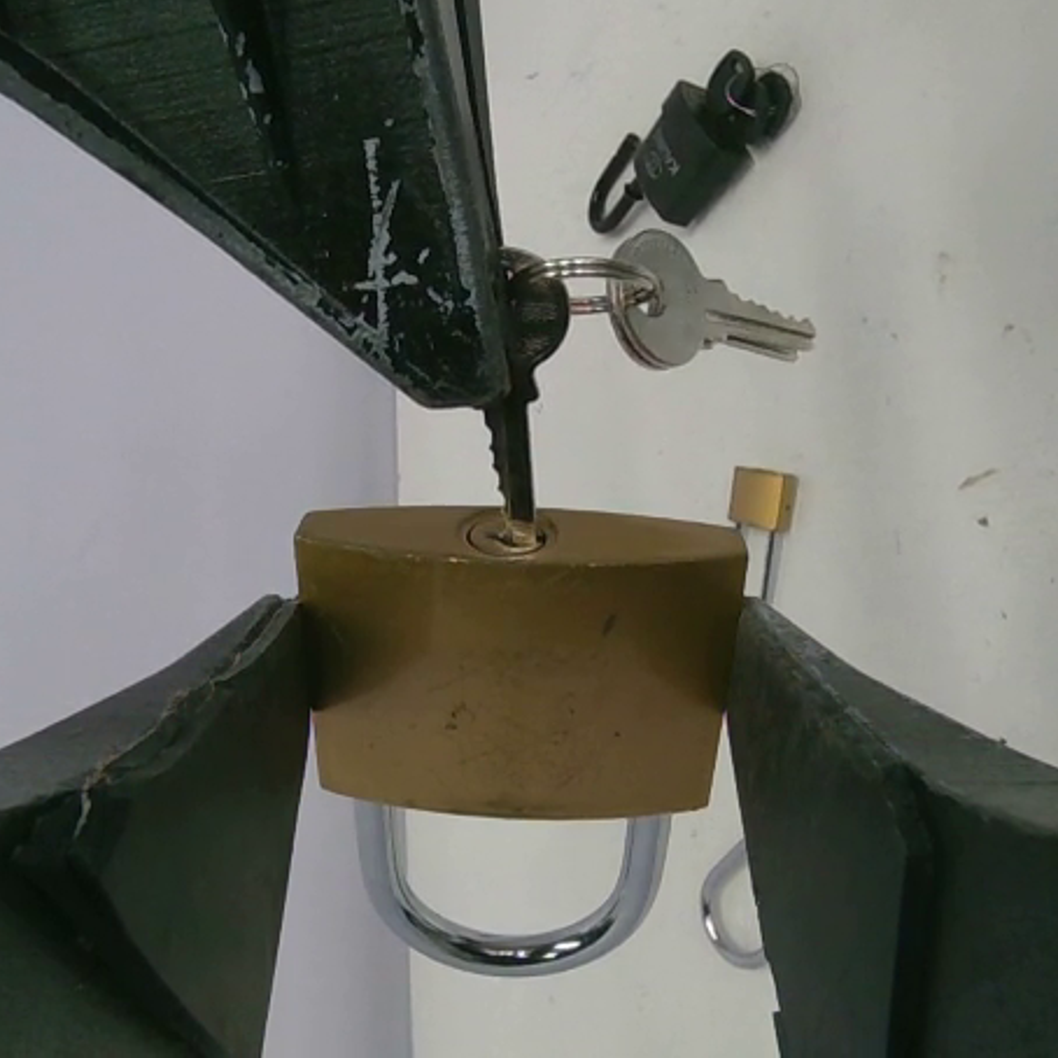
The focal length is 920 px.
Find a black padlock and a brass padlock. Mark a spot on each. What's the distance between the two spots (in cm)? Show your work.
Black padlock: at (690, 159), depth ≈ 44.1 cm
Brass padlock: at (504, 679), depth ≈ 13.4 cm
Gap in the image plane ≈ 21.1 cm
Depth gap = 44.1 - 13.4 = 30.7 cm
Straight-line distance = √(gap in the image plane² + depth gap²) = √(21.1² + 30.7²) = 37.3 cm
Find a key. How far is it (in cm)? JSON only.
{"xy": [534, 325], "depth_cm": 12.1}
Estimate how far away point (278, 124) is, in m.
0.11
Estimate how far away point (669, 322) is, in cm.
12.2
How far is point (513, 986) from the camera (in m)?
0.57
